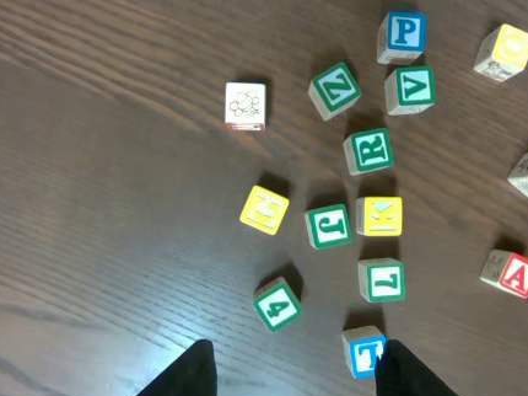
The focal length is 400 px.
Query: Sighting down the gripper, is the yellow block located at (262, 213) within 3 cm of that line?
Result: no
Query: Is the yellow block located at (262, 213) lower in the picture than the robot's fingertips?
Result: No.
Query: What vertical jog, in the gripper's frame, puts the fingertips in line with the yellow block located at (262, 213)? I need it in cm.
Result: The up/down move of the end effector in its own frame that lines it up with the yellow block located at (262, 213) is 5.7 cm down.
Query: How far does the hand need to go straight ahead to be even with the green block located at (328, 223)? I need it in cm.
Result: 20.7 cm forward.
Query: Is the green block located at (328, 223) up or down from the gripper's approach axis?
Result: To aim directly at the green block located at (328, 223), the end effector must shift, in its own frame, down.
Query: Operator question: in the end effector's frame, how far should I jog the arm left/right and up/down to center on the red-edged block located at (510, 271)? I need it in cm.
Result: It's 17.6 cm right and 10.5 cm down in the gripper's frame.
